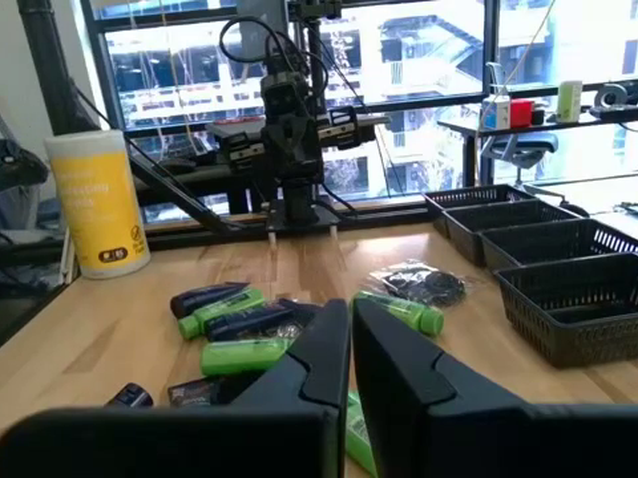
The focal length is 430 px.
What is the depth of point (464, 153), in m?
2.641
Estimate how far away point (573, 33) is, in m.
3.418
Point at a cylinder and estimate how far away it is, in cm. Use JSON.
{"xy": [97, 199], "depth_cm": 61.2}
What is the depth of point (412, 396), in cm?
6.2
